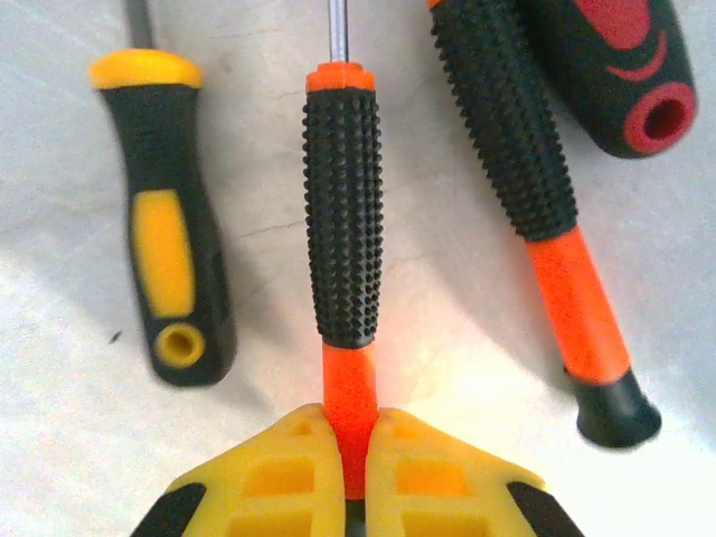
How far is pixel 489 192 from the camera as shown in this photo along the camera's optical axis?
8.8cm

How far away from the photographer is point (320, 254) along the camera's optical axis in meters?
0.072

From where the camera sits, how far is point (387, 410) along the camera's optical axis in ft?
0.295

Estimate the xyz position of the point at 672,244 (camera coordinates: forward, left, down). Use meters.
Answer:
(0.091, -0.067, -0.005)

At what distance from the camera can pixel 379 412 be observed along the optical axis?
0.288ft

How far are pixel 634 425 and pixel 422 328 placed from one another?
0.045 m

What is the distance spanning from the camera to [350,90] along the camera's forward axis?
2.60 inches

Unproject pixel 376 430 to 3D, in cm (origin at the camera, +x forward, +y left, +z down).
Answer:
(8.0, -0.5, 2.9)

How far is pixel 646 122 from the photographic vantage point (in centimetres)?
7.0

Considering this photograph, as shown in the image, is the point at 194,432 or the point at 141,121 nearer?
the point at 141,121

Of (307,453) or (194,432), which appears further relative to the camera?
(194,432)

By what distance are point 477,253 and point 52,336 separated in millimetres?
95

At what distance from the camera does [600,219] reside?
8.9 cm

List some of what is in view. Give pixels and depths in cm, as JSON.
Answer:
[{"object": "yellow-handled screwdriver", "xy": [162, 269], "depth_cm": 7.7}, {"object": "knurled screwdriver", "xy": [341, 213], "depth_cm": 6.8}, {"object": "red-and-black handle", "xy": [627, 67], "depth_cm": 6.5}]

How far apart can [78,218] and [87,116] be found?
20mm

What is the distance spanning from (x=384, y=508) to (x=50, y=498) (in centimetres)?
10.1

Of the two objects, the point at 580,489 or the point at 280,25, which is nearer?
the point at 280,25

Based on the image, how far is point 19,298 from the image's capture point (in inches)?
3.72
